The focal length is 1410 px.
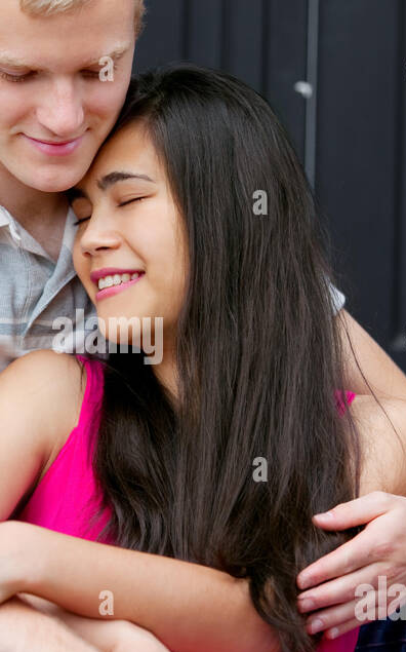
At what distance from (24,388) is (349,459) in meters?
0.37

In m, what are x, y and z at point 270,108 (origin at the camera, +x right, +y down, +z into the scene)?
(0.08, -0.26, 1.69)

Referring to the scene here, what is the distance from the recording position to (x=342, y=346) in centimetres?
173

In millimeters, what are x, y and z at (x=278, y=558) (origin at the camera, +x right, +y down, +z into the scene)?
(79, 244, 1492)

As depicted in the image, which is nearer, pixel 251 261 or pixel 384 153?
pixel 251 261

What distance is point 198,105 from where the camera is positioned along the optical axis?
5.38 feet

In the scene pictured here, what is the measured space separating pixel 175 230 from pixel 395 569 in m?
0.45

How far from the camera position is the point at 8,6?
1510mm

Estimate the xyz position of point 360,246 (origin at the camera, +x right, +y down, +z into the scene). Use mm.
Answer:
(302, -151, 2760)

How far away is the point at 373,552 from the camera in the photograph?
1.51m

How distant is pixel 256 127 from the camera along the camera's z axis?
1.65 meters

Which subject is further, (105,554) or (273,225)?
(273,225)

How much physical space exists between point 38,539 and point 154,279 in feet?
1.22

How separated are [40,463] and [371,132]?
140 cm

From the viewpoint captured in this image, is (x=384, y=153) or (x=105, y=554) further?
(x=384, y=153)

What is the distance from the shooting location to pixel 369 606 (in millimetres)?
1528

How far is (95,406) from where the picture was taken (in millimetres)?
1600

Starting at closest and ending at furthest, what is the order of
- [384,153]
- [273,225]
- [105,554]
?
[105,554] → [273,225] → [384,153]

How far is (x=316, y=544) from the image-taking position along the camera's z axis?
1.52 metres

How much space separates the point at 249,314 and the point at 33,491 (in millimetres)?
319

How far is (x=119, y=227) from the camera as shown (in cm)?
161

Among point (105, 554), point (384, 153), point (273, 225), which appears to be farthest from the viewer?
point (384, 153)

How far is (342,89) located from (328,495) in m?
1.37
